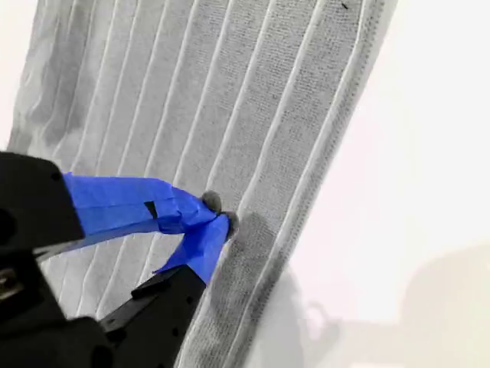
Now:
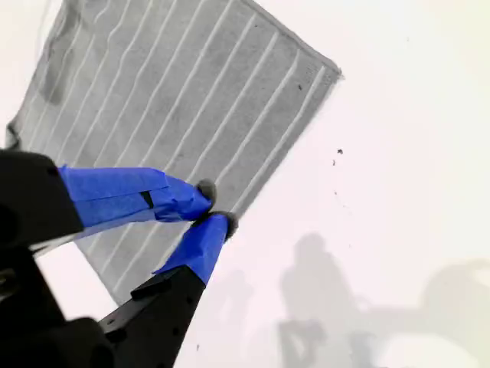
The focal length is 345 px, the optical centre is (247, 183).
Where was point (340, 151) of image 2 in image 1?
out of view
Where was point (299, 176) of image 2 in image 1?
out of view
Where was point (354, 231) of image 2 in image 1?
out of view
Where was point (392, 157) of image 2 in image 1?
out of view
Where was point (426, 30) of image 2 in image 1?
out of view
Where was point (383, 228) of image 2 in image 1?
out of view
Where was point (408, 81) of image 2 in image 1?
out of view
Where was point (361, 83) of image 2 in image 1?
out of view
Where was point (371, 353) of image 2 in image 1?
out of view
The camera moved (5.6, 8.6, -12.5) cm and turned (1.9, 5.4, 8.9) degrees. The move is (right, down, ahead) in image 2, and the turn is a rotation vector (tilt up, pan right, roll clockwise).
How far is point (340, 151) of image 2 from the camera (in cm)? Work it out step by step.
Same point in image 1: out of view, so can't triangulate
Depth ≈ 22.9 cm
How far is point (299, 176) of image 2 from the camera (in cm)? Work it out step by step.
Same point in image 1: out of view, so can't triangulate
Depth ≈ 24.2 cm
